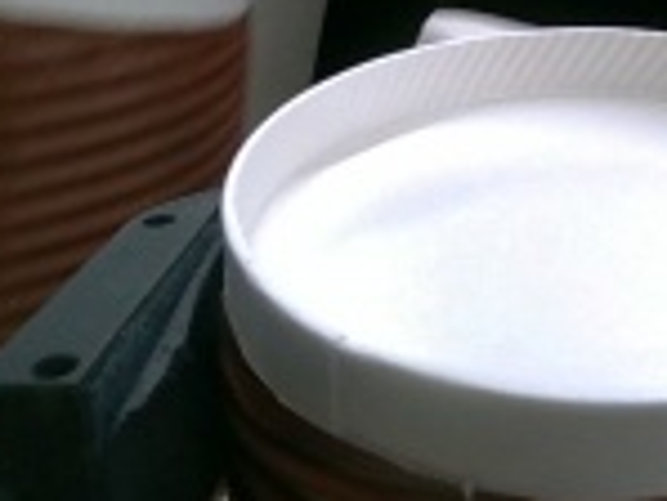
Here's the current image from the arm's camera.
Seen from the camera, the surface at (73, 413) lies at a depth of 2.8 inches.
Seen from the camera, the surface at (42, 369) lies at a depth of 2.9 inches.
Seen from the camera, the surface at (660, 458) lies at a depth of 2.3 inches.
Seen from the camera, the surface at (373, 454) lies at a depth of 2.6 inches.
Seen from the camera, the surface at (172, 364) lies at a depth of 3.1 inches.
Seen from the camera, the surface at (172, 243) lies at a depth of 3.5 inches.
